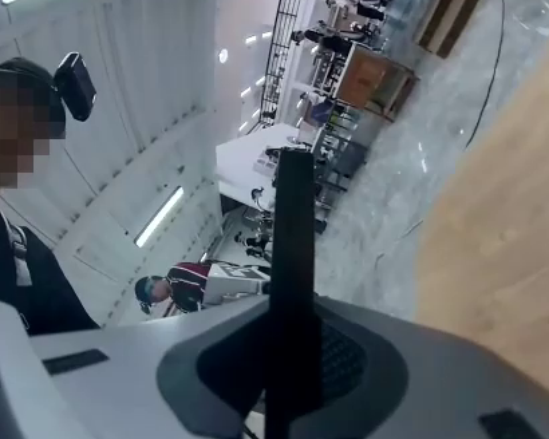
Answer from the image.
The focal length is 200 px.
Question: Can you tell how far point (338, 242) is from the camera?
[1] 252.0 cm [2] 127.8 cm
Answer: 1

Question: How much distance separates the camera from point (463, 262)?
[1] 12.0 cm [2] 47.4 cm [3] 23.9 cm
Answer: 3

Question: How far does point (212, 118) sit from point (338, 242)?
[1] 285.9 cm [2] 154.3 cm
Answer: 1

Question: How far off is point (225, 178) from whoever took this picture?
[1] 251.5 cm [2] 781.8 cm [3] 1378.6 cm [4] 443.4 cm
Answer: 4

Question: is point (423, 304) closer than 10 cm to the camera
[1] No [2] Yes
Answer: 1

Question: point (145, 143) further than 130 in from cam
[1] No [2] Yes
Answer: 1

